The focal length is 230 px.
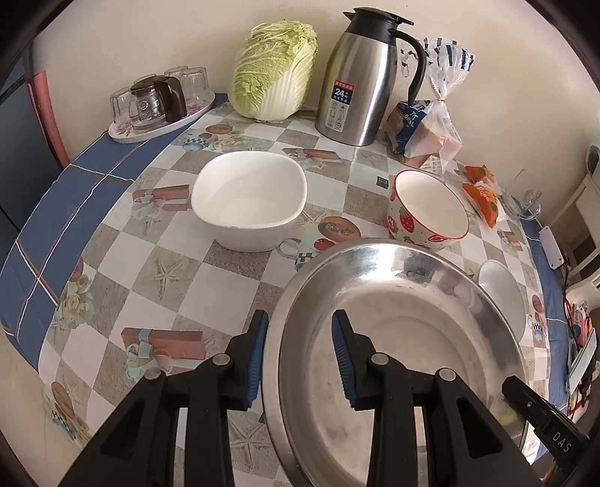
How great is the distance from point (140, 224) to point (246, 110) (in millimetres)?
276

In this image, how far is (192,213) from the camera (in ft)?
0.85

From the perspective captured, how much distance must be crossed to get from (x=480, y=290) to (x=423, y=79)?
1.180ft

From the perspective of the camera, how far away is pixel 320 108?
369mm

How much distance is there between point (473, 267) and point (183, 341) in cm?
39.1

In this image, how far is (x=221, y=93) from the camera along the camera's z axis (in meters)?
0.47

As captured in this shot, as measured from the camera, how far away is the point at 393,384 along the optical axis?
0.06 m

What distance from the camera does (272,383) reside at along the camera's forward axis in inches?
3.59

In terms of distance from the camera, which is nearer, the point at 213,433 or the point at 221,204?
the point at 213,433

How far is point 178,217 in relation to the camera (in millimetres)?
254

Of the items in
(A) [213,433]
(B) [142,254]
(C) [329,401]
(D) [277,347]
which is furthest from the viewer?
(B) [142,254]

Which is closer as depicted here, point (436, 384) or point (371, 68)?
point (436, 384)

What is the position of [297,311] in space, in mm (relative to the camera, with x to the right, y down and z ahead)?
(-1, 32, 134)

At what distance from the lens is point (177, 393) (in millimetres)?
63

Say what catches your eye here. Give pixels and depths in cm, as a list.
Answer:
- large steel plate (394,337): 16.3 cm
- steel thermos (360,75): 27.8 cm
- cabbage (274,71): 27.9 cm
- square white bowl (249,199): 28.0 cm
- bread bag (428,124): 29.5 cm
- strawberry bowl (428,210): 29.4 cm

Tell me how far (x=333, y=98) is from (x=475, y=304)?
373mm

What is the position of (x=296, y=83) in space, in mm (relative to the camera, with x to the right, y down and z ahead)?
(-4, -299, 311)

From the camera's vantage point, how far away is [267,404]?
85 millimetres
